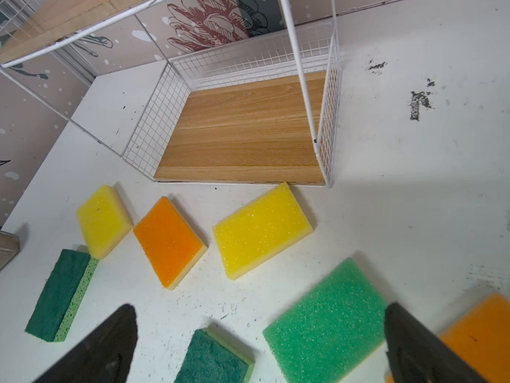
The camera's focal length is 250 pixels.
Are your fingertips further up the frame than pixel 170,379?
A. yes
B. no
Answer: A
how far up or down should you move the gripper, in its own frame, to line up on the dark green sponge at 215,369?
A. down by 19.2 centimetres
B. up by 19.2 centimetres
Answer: A
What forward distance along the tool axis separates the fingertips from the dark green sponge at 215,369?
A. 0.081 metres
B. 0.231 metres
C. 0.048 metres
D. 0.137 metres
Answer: A
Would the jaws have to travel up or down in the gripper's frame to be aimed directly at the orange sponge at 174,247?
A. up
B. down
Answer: B
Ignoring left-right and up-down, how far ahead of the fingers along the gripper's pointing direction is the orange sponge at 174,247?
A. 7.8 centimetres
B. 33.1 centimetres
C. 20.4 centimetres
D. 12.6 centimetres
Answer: C
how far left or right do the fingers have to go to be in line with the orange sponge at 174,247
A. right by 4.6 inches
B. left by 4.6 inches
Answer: B
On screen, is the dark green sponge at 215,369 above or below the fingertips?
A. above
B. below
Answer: B
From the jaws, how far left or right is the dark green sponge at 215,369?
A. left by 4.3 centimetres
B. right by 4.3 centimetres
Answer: A
